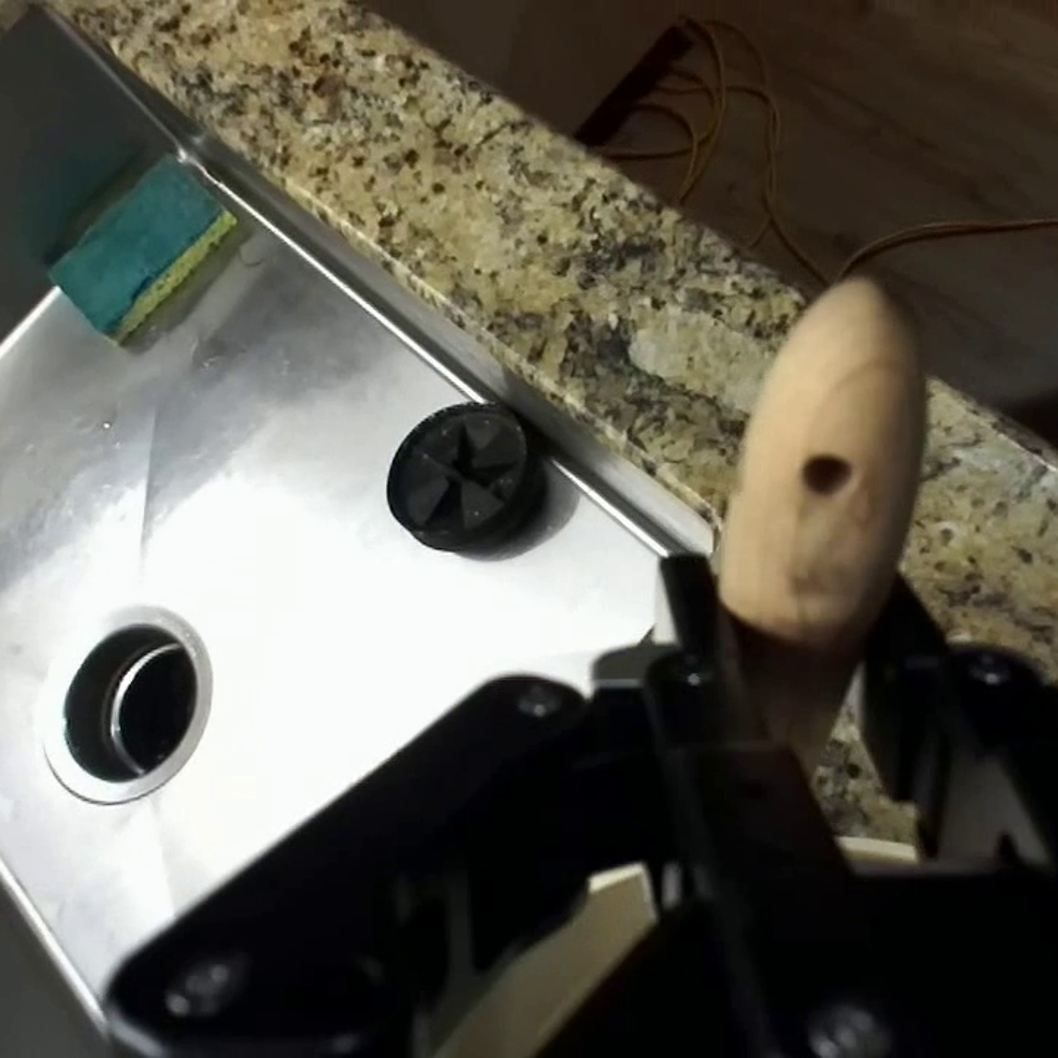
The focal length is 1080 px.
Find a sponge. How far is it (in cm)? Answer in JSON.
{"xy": [146, 241], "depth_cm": 68.4}
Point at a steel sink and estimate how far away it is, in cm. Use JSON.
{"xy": [276, 647], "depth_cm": 60.7}
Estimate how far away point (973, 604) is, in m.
0.352
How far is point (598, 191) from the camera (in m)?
0.439
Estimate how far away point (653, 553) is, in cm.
55.7
